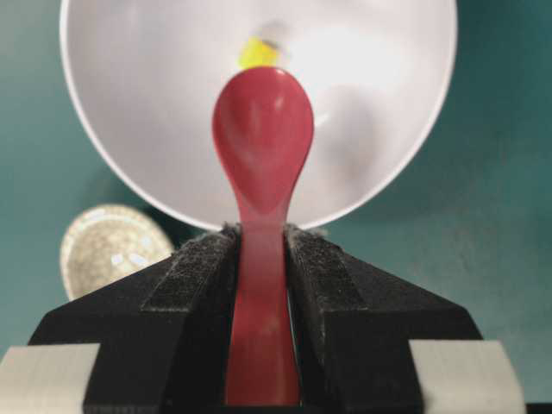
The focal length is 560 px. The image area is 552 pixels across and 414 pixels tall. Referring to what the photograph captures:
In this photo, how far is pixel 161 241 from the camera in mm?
285

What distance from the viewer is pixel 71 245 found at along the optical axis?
0.296 meters

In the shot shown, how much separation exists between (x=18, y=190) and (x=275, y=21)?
0.586 feet

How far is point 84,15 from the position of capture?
0.230 m

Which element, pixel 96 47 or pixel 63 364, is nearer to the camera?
pixel 63 364

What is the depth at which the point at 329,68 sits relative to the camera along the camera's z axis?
10.33 inches

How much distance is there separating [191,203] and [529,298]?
189 millimetres

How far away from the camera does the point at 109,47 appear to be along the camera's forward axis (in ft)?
0.787

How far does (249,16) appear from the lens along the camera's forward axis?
0.265 metres

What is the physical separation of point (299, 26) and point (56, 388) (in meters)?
0.224

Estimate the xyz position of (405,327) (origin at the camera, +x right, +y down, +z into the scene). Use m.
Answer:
(0.020, 0.017, 0.086)

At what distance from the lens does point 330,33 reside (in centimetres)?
26.2

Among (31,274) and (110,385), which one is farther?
(31,274)

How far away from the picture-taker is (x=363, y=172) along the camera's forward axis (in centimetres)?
23.0

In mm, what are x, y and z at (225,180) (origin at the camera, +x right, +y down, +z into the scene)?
(-21, -16, 254)

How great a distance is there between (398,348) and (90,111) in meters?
0.185

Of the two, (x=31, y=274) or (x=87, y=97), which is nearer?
(x=87, y=97)

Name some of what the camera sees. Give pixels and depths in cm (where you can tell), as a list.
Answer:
- spoon (263,147)
- block (256,53): 25.2 cm
- bowl (155,103): 25.3 cm
